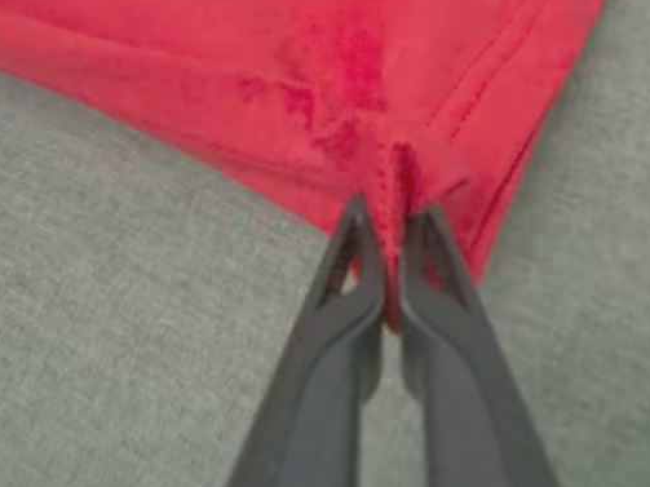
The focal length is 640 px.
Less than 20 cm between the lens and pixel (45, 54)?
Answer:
Yes.
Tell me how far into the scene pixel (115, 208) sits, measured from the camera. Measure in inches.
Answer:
~6 in.
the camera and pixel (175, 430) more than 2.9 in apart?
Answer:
Yes.
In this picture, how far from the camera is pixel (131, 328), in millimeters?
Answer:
~157 mm.
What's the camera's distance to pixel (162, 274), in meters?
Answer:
~0.16 m.
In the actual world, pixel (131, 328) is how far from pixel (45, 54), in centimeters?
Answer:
~8 cm.
